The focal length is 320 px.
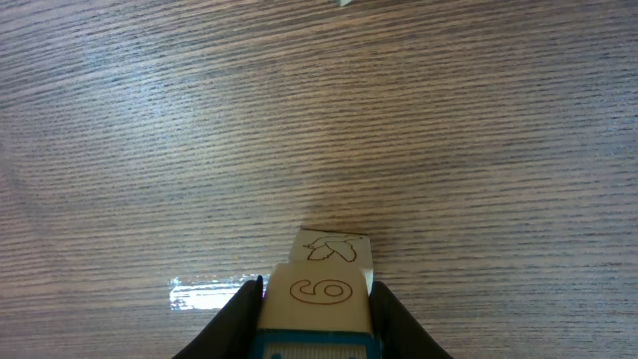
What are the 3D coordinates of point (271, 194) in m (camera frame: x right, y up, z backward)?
(-0.019, -0.007, -0.138)

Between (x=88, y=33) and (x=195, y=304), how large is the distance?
127 millimetres

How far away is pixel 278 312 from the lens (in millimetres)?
86

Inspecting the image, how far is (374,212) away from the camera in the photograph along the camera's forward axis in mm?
135

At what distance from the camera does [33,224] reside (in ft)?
0.511

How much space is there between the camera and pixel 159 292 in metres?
0.157

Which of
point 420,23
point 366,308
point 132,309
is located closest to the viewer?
point 366,308

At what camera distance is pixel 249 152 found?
0.134 meters

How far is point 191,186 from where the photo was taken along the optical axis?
14.1 cm

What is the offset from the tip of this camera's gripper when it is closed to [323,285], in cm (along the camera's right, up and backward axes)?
(0.2, 0.3, -0.2)

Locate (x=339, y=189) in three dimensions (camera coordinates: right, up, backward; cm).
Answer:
(1.0, -0.5, -13.4)

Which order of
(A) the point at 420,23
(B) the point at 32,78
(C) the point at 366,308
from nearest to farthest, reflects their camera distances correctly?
(C) the point at 366,308 < (A) the point at 420,23 < (B) the point at 32,78

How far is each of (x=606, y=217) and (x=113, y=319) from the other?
0.750 ft

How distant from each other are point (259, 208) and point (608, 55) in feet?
0.460

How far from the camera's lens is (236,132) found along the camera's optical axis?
0.434ft

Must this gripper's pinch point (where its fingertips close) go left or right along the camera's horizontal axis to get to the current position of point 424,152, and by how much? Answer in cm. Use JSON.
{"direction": "right", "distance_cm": 4.2}

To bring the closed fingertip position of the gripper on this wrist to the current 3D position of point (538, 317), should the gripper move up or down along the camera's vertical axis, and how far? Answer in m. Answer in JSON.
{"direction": "down", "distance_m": 0.025}

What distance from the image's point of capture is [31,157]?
0.481 ft

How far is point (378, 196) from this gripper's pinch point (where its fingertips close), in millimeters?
53

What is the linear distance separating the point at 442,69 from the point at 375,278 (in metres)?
0.090

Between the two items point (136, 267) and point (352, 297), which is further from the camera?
point (136, 267)

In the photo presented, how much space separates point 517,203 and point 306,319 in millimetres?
97

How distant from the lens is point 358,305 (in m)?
0.089

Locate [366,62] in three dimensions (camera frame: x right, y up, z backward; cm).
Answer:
(1.9, 4.3, -12.0)

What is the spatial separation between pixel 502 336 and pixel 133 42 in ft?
0.658

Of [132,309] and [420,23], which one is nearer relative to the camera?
[420,23]

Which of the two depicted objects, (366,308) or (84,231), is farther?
(84,231)
